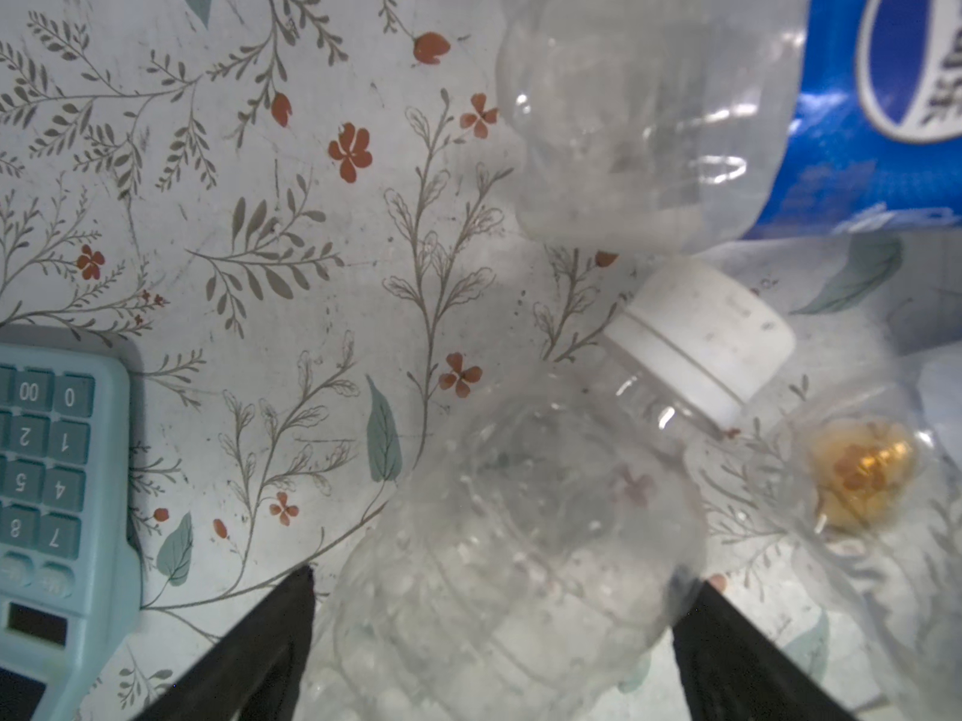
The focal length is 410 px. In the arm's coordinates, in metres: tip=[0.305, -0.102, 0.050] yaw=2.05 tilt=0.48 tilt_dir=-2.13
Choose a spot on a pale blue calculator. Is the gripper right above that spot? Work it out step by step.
Pale blue calculator: at (26, 566)
Where the gripper would land: (517, 520)
Gap right in the image ≈ -0.190 m
Gap up in the image ≈ -0.027 m
Image right, in the arm's axes = (cos(yaw), sin(yaw)) = (cos(2.05), sin(2.05)) = (-0.461, 0.887)
Image up, in the arm's axes = (-sin(yaw), cos(yaw)) = (-0.887, -0.461)
Move = gap right × image right + gap up × image up = -0.190 × (-0.461, 0.887) + (-0.027) × (-0.887, -0.461) = (0.112, -0.156) m
Target = tip + move = (0.305, -0.102) + (0.112, -0.156) = (0.417, -0.258) m
Length of the move = √(0.112² + (-0.156)²) = 0.192 m
Lined up (within 0.02 m)? 0.192 ≥ 0.02, so no
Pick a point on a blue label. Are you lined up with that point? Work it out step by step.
Blue label: at (928, 126)
Where the gripper would land: (517, 520)
Gap right in the image ≈ 0.071 m
Gap up in the image ≈ 0.085 m
Image right, in the arm's axes = (cos(yaw), sin(yaw)) = (cos(2.05), sin(2.05)) = (-0.461, 0.887)
Image up, in the arm's axes = (-sin(yaw), cos(yaw)) = (-0.887, -0.461)
Move = gap right × image right + gap up × image up = 0.071 × (-0.461, 0.887) + 0.085 × (-0.887, -0.461) = (-0.108, 0.024) m
Target = tip + move = (0.305, -0.102) + (-0.108, 0.024) = (0.197, -0.078) m
Length of the move = √((-0.108)² + 0.024²) = 0.111 m
Lined up (within 0.02 m)? 0.111 ≥ 0.02, so no
